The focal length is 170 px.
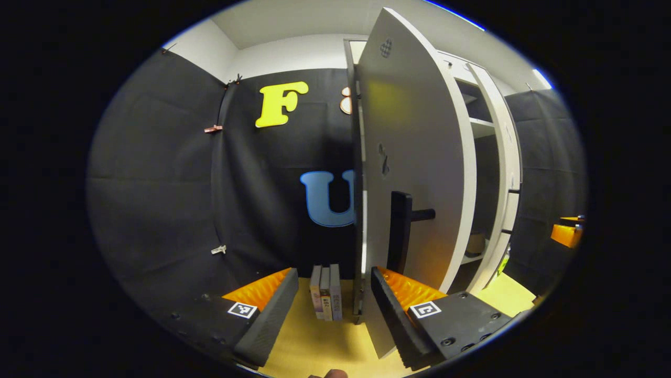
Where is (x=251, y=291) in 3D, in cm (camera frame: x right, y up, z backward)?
(-5.8, -7.9, -8.6)

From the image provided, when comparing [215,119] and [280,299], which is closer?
[280,299]

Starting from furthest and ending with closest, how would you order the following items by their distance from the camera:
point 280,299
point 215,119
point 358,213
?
1. point 215,119
2. point 358,213
3. point 280,299

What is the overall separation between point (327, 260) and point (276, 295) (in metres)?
0.866

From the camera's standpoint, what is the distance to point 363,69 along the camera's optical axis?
270mm

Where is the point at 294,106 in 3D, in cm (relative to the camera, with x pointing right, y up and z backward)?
(-22.4, 52.3, -79.4)

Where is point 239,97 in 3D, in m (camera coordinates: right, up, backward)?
(-0.581, 0.642, -0.741)

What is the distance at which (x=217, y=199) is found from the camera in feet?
2.286

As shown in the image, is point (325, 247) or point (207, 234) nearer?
point (207, 234)

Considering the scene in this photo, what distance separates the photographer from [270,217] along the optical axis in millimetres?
818

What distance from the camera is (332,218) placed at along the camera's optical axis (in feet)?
2.798

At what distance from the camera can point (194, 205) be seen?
1.839ft

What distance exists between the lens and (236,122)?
0.740m

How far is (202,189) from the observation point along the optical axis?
0.621 m

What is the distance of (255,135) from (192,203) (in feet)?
1.669

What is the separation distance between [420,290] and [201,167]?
0.903m

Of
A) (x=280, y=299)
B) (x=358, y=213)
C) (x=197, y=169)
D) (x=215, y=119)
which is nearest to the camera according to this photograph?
(x=280, y=299)

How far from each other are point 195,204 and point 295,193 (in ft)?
1.697

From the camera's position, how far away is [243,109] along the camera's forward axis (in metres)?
0.749

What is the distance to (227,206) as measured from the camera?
735 mm

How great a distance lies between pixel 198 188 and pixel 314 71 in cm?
98.3

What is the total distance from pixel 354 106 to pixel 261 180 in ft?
2.112
